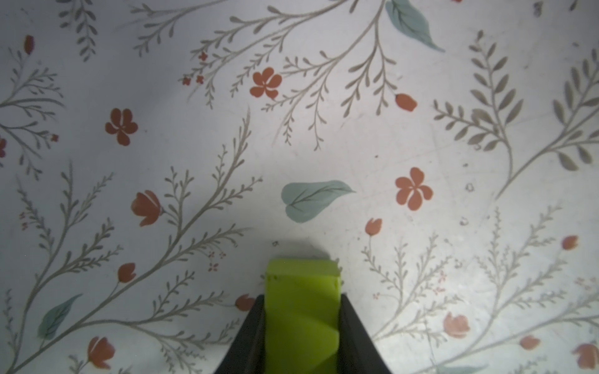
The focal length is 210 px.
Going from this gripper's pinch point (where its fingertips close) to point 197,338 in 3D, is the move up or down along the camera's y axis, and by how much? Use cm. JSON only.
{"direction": "down", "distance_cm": 1.9}

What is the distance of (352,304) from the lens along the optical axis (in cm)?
9.7

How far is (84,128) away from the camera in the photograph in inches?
4.11

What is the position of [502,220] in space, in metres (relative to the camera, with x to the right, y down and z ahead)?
(0.089, 0.014, 0.092)

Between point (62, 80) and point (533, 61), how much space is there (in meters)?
0.22

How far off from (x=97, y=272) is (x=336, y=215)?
12.2cm

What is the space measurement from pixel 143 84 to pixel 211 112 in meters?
0.04

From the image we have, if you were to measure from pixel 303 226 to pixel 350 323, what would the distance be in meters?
0.04

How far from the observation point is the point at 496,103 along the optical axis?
0.298 ft

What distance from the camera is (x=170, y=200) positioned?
102 millimetres

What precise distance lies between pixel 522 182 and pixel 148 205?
172mm

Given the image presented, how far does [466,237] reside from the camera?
0.09m

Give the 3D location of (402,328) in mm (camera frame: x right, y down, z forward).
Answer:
(47, 61, 95)

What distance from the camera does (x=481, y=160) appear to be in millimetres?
92

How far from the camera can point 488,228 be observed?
0.09 m

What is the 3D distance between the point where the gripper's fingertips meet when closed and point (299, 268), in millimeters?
20

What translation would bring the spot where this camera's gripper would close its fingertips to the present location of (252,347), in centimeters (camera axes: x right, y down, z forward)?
(-1.5, -0.2, -2.8)

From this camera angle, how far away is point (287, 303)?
0.08 meters

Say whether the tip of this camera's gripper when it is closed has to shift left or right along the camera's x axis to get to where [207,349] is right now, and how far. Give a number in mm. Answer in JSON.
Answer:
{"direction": "left", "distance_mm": 45}

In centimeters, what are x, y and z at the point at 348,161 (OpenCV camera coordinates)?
(2.3, -1.1, 9.6)

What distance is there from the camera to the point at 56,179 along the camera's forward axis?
0.11 meters

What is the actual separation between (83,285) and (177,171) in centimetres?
7.4
